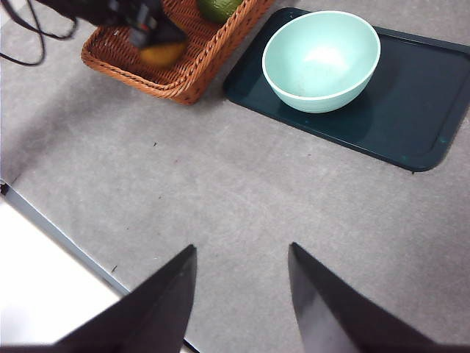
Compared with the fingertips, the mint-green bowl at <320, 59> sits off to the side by 96mm to the right.
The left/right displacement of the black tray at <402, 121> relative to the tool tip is 170mm to the right.
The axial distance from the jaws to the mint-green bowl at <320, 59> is 321mm.
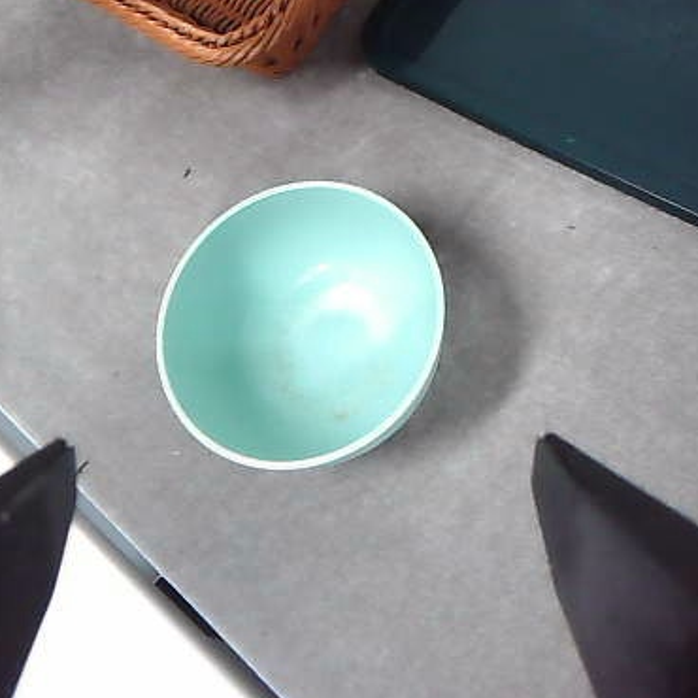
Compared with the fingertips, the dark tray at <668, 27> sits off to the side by 166mm to the right.
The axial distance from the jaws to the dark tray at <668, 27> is 296mm.
